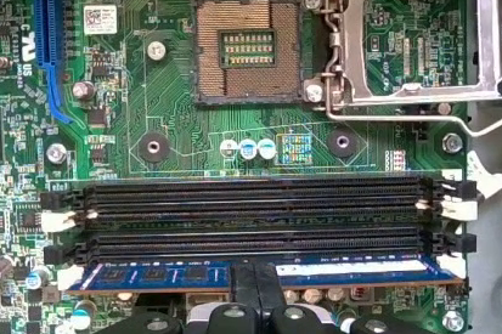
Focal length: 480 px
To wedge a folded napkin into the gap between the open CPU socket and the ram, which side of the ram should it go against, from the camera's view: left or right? left
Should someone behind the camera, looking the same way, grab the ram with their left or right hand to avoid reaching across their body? right
